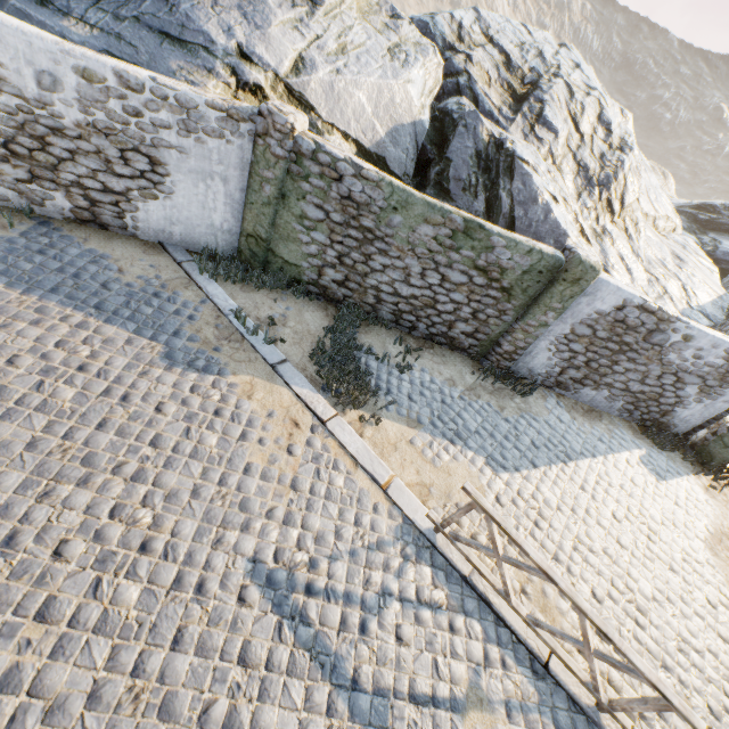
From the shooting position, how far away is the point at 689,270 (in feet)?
46.9

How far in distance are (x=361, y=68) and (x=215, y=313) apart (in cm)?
621

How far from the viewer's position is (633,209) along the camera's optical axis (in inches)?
553

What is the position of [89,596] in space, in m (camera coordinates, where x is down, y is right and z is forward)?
(2.39, -2.84, 3.76)

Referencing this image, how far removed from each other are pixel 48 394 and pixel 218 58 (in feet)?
21.1

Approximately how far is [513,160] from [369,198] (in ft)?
15.0

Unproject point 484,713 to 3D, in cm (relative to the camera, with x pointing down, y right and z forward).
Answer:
(416, 143, 435)

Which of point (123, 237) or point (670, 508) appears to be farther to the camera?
point (670, 508)

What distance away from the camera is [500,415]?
8.13 meters

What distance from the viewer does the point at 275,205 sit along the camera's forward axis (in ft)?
23.4

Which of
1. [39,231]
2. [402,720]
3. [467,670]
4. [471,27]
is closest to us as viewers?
[402,720]

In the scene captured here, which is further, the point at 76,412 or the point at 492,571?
the point at 492,571

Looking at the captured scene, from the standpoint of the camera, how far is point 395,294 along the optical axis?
27.0 feet

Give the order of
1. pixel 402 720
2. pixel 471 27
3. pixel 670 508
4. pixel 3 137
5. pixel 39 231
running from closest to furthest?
pixel 402 720
pixel 3 137
pixel 39 231
pixel 670 508
pixel 471 27

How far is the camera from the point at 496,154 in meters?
9.13

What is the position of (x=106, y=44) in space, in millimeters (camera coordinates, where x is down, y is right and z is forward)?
(-5646, -4559, 6441)

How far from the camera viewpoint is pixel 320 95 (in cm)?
749

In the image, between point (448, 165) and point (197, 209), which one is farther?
point (448, 165)

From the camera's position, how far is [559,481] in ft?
24.4

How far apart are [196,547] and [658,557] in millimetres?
8303

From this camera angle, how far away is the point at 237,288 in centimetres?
771

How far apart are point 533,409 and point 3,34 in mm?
11438

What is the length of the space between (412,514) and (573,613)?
9.48 ft
